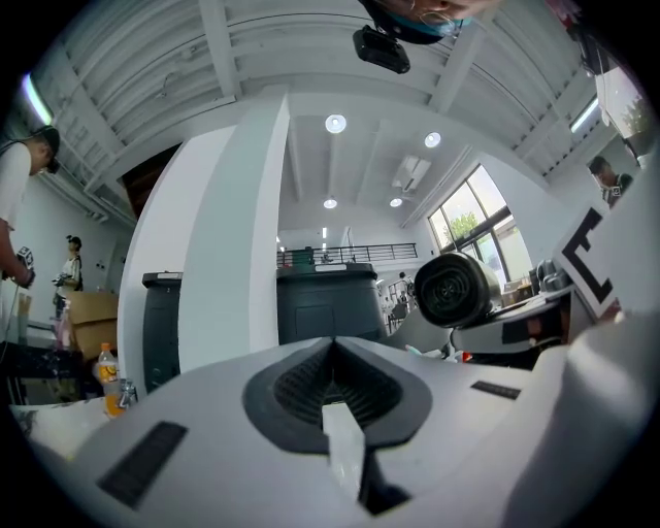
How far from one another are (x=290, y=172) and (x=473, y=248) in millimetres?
6995

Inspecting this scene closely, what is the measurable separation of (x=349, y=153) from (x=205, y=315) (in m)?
5.518

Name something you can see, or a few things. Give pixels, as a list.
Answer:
- dryer (452, 291)

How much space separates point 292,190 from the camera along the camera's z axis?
5.758 meters

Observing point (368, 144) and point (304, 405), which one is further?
point (368, 144)

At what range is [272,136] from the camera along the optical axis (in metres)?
0.525

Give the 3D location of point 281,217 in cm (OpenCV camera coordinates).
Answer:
(-204.1, -188.8, 618.6)

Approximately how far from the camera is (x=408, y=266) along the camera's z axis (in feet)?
21.294

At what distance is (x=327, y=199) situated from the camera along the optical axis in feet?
20.266

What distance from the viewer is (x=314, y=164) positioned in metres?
4.703

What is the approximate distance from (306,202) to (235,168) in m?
6.240

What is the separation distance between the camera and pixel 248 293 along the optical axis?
31.7cm

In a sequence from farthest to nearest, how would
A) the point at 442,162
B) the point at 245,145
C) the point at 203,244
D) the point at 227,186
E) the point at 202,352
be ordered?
the point at 442,162, the point at 245,145, the point at 227,186, the point at 203,244, the point at 202,352

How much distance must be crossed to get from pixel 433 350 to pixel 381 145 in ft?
17.849

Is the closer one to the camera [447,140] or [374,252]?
[447,140]

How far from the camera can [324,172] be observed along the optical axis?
506.5cm

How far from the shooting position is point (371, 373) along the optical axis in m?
0.068

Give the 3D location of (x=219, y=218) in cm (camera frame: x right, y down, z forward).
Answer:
(-31.2, -12.5, 37.5)
